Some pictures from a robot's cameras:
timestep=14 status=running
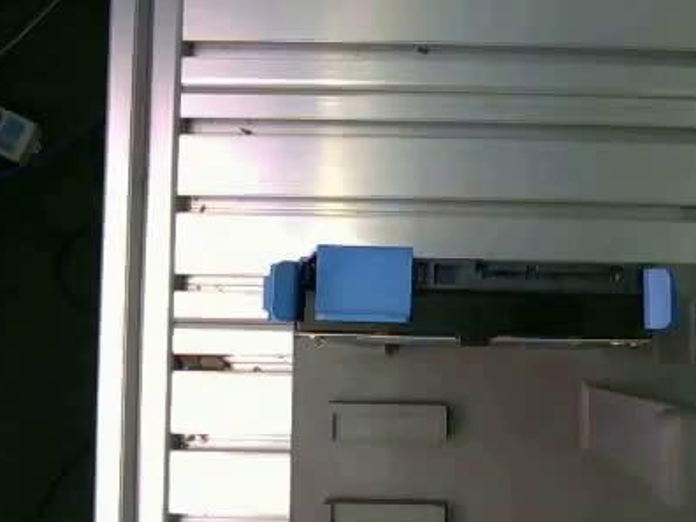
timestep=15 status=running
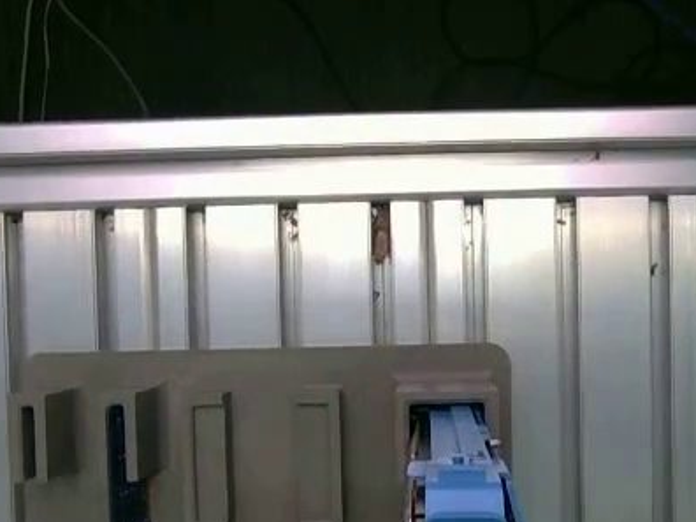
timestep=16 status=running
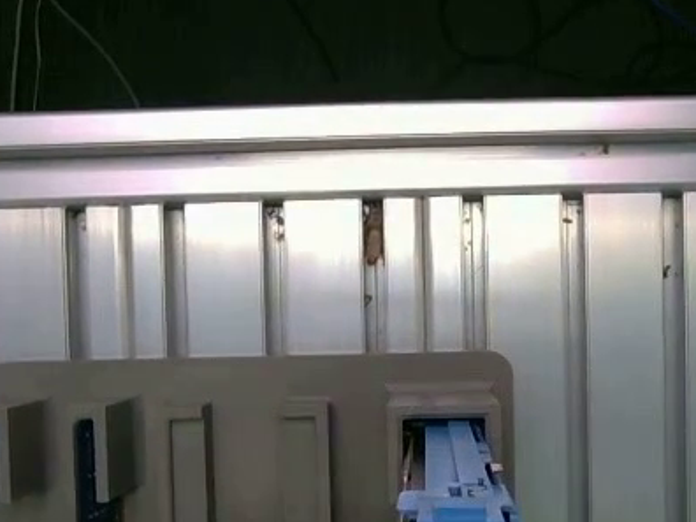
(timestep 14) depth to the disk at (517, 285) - 19.1 cm
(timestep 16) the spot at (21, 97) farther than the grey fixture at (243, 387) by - 94.0 cm
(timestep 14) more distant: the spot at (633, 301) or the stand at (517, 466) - The stand at (517, 466)
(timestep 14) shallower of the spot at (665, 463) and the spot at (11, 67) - The spot at (665, 463)
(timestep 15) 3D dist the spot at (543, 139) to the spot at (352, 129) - 8.2 cm
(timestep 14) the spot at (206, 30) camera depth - 37.6 cm
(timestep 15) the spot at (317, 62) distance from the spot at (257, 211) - 92.0 cm
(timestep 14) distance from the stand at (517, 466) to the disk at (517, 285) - 16.6 cm
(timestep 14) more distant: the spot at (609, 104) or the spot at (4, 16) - The spot at (4, 16)
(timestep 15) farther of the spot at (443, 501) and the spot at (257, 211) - The spot at (257, 211)
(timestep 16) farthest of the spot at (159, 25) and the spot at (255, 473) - The spot at (159, 25)
